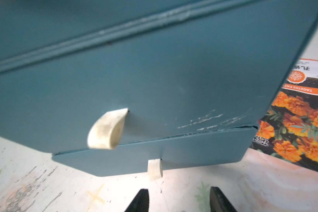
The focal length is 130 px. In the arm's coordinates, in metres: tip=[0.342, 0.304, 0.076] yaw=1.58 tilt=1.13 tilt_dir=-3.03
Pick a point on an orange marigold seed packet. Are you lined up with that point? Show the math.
Orange marigold seed packet: at (310, 128)
Where the gripper would land if lowered straight down: (188, 204)
Offset right in the picture ≈ 0.153 m
Offset up in the picture ≈ 0.071 m
Picture right, in the arm's axes = (cos(yaw), sin(yaw)) = (cos(1.58), sin(1.58)) = (-0.009, 1.000)
Picture up, in the arm's axes = (-sin(yaw), cos(yaw)) = (-1.000, -0.009)
Move = offset right × picture right + offset up × picture up = 0.153 × (-0.009, 1.000) + 0.071 × (-1.000, -0.009) = (-0.072, 0.152) m
New position = tip + move = (0.342, 0.304) + (-0.072, 0.152) = (0.270, 0.456) m
Distance to move = √((-0.072)² + 0.152²) = 0.168 m
Lined up (within 0.02 m)? 0.168 ≥ 0.02, so no
